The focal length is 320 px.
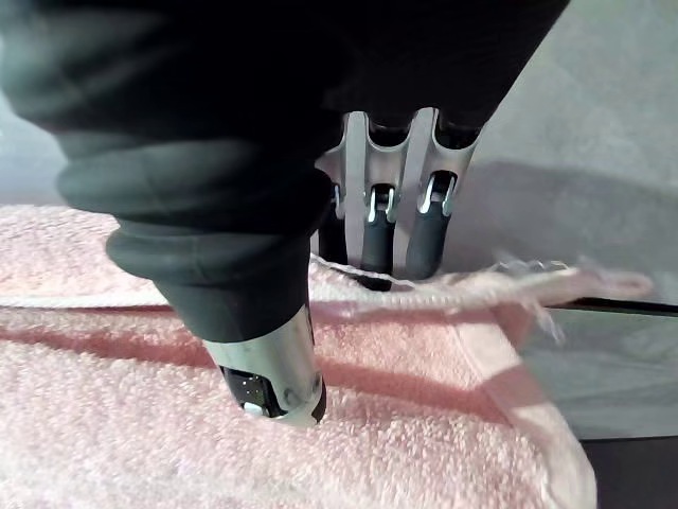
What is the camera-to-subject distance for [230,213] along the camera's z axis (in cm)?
5.0

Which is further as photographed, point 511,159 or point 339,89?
point 511,159

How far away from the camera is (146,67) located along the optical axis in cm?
3.5

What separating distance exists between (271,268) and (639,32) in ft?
0.55

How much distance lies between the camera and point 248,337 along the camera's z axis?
0.07m

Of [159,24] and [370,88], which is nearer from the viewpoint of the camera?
[159,24]

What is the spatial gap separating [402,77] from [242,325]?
61 mm

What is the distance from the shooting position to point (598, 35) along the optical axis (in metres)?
0.12

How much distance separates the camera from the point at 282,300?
2.68 inches

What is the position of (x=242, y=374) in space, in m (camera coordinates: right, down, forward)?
(-0.020, 0.024, 0.070)

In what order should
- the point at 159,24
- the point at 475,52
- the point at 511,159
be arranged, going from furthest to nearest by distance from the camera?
the point at 511,159 > the point at 475,52 > the point at 159,24

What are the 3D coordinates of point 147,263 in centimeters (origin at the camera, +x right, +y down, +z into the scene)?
(-3.2, 0.0, 5.6)

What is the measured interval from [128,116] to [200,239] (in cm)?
2.0

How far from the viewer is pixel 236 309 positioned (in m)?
0.06

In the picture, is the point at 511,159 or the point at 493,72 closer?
the point at 493,72

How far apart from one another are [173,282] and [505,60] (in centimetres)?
7.6

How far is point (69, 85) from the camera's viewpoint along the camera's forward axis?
0.130 feet

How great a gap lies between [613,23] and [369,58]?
0.12m

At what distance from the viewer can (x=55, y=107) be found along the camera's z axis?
4.8 cm

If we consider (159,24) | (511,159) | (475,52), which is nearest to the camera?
(159,24)

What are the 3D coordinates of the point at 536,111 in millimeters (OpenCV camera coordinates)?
(82, -61, 128)

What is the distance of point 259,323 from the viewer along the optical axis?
6.7 centimetres
